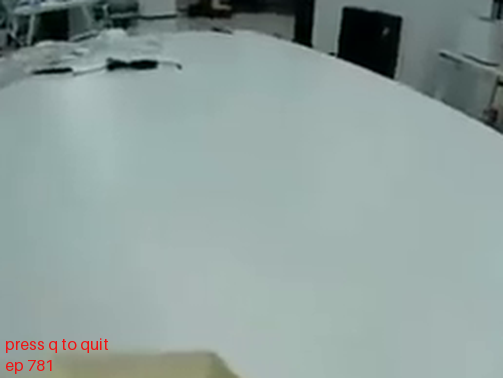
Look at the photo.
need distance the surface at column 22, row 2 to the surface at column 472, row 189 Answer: 5.97 metres
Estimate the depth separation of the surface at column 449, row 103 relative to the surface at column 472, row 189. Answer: 2.06 metres
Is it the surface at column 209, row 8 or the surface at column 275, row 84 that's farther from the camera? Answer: the surface at column 209, row 8
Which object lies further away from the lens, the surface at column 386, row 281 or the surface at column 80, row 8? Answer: the surface at column 80, row 8
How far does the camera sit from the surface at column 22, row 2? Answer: 4.68 metres
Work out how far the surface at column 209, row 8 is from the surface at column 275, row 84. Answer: 5.73 metres
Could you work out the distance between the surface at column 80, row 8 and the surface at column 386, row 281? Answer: 5.30 metres
